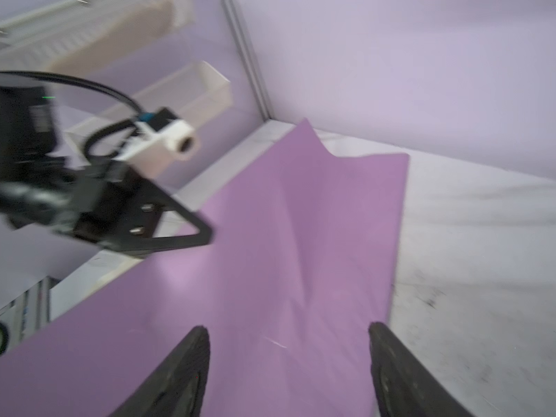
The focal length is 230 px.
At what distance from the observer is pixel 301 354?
11.36 inches

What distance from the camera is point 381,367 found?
0.08 meters

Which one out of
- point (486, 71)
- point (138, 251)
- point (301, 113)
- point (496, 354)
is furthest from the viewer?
point (301, 113)

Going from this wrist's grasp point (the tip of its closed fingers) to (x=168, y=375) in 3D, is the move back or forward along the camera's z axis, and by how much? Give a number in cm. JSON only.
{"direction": "back", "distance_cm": 2.6}

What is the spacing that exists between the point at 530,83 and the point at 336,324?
0.40 m

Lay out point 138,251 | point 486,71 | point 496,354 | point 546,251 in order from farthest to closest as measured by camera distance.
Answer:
point 486,71, point 546,251, point 496,354, point 138,251

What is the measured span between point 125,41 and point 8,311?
0.59m

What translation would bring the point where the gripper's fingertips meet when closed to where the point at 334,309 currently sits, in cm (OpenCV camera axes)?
(7.2, 7.7, 21.5)

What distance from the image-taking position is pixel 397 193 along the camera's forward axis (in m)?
0.40

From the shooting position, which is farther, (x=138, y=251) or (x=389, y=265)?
(x=389, y=265)

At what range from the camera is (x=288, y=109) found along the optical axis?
0.71 meters

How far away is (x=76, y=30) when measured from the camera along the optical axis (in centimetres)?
36.7

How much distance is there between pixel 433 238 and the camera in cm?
33.0

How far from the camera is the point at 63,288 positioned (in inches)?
20.95

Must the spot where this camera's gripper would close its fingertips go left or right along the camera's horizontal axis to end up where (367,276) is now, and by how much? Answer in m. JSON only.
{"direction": "right", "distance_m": 0.123}

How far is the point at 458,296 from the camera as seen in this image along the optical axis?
27.4 centimetres

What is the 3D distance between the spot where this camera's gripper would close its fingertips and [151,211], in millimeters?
181

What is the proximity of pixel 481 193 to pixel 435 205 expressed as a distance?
0.07 m

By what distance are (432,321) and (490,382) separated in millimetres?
63

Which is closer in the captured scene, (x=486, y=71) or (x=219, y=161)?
(x=486, y=71)

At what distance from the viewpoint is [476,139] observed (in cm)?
38.6

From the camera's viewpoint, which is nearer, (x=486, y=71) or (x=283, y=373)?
(x=283, y=373)

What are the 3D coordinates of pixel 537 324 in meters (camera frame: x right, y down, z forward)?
(0.268, 0.112, 0.235)

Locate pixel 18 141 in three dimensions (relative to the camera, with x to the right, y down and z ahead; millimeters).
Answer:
(-207, -51, 194)

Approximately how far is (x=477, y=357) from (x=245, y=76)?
767 millimetres

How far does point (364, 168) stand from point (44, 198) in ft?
1.53

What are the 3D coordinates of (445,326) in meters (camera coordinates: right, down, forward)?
(0.189, 0.124, 0.260)
